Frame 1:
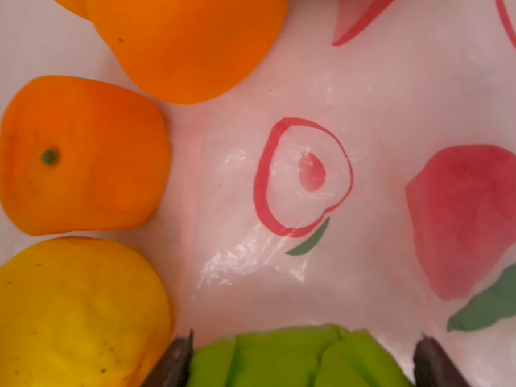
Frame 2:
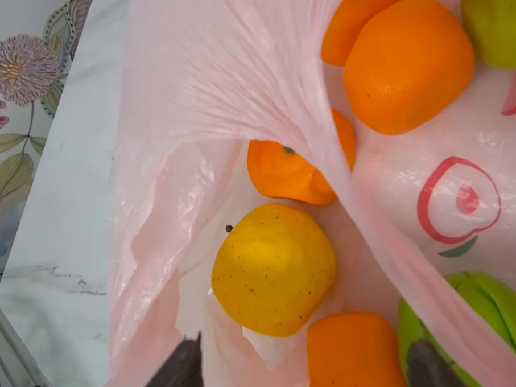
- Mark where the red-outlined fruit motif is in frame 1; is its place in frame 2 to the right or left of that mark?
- Right
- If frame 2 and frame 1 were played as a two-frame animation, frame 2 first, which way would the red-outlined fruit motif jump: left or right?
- Left
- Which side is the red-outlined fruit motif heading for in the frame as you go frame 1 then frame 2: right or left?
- Right
